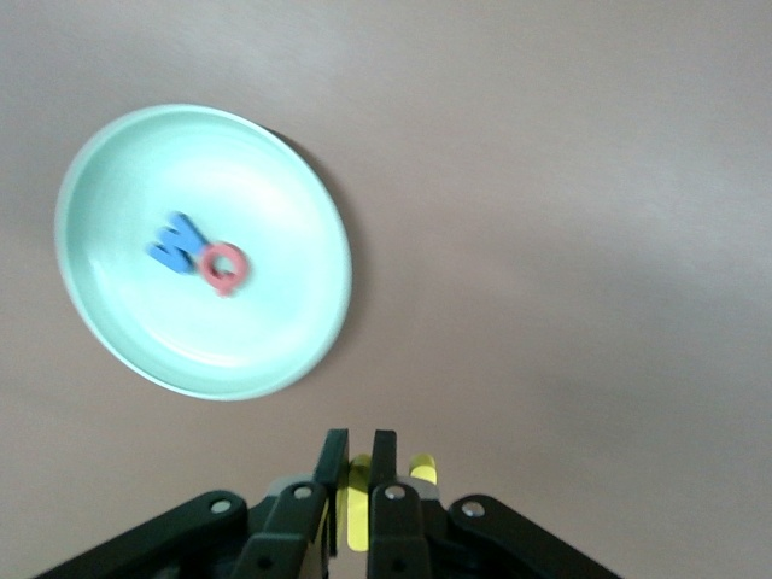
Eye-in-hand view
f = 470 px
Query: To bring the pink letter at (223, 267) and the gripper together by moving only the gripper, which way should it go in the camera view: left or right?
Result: left
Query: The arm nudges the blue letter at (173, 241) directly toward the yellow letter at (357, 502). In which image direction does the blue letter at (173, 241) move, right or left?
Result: right
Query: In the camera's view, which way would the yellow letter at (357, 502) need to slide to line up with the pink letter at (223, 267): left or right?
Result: left
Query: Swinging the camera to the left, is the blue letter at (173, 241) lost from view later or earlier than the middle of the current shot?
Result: later
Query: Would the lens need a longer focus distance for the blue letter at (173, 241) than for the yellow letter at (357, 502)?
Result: yes
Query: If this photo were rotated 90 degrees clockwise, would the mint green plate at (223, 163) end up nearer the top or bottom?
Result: top
